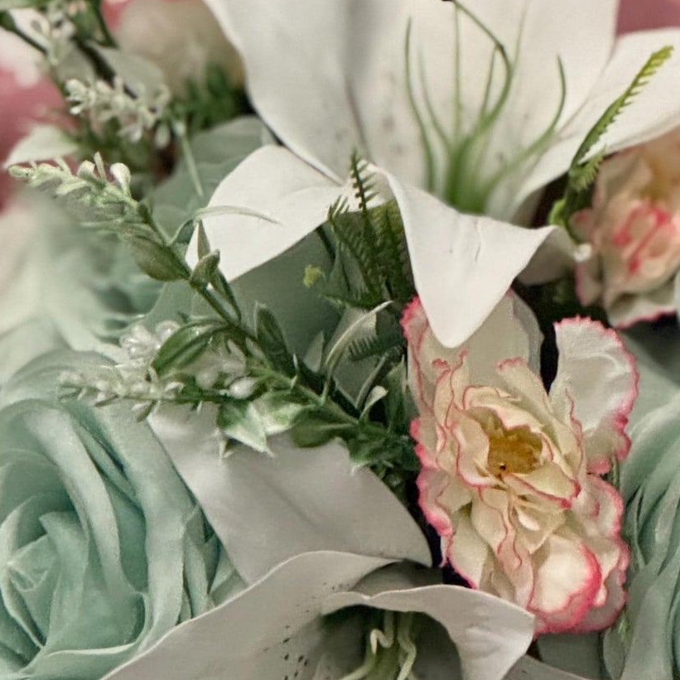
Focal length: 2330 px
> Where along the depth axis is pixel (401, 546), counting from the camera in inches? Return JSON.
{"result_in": 20.0}
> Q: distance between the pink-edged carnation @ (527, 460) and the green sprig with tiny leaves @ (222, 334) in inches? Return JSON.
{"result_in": 2.7}
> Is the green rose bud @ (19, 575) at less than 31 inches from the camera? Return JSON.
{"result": true}
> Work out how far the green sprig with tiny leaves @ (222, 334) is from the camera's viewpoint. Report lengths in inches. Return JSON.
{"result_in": 19.3}
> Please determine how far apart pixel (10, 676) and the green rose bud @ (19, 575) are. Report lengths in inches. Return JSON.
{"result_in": 0.9}
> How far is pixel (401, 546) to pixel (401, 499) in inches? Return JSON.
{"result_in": 0.5}
